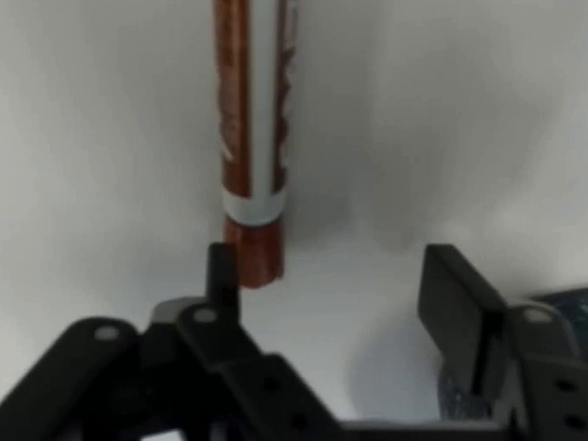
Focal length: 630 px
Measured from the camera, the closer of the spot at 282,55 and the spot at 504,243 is the spot at 282,55.
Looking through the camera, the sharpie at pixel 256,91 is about 5.6 inches away.
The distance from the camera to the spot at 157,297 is 8.1 inches.
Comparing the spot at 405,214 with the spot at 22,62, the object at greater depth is the spot at 405,214.
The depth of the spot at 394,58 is 5.8 inches.
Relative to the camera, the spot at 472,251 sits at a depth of 7.4 inches.
